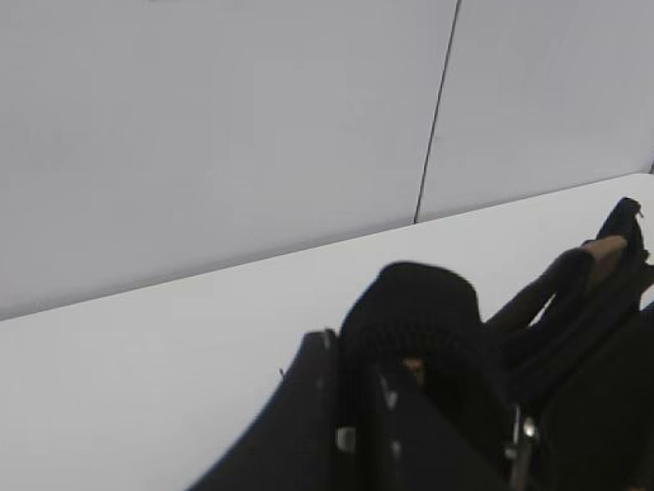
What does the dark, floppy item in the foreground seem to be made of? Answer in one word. Fabric
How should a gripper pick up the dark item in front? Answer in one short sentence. Pinch a raised fold firmly and lift slowly, since it looks soft and may sag.
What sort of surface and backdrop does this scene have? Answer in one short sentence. There is a plain white surface with a pale grey panelled wall behind it.
Is the spot at (422,78) farther from the camera than the spot at (80,345)? Yes.
